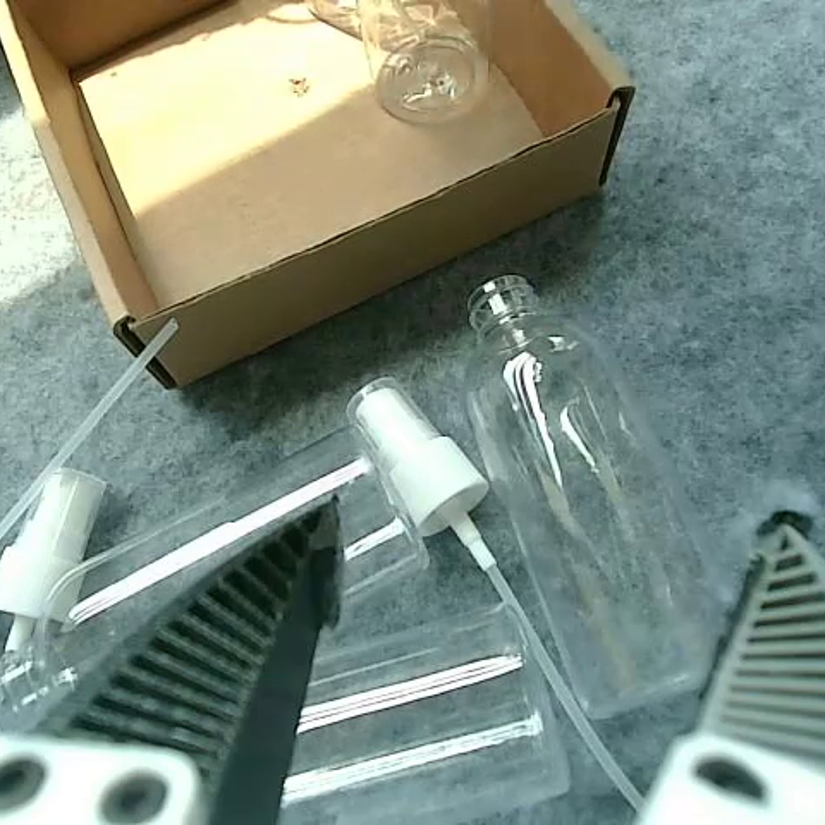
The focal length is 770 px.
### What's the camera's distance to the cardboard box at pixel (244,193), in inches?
~10.4in

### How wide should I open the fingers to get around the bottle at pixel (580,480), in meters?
~0.044m

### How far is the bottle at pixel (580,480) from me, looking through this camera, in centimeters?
~21.1cm

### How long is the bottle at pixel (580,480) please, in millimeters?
~123mm

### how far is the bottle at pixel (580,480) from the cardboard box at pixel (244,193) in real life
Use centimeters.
~14.5cm

